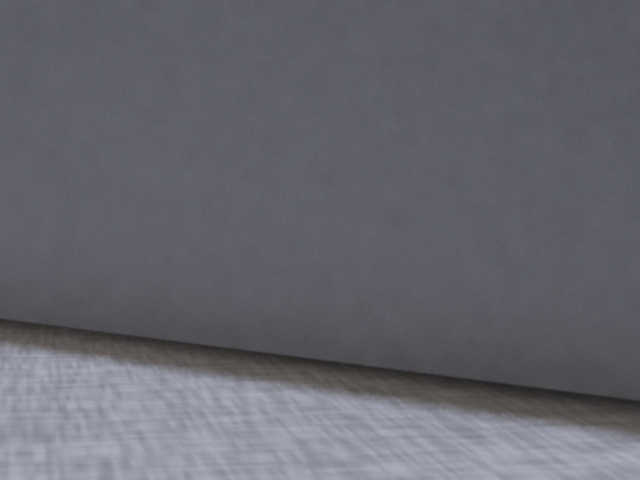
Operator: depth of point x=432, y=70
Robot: approx. 29.0 cm
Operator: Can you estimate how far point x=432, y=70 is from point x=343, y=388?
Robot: approx. 7.2 cm
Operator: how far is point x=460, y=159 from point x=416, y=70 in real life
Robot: approx. 2.3 cm
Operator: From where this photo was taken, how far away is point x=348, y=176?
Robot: approx. 30.4 cm
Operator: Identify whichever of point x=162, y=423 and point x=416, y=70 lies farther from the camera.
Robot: point x=416, y=70
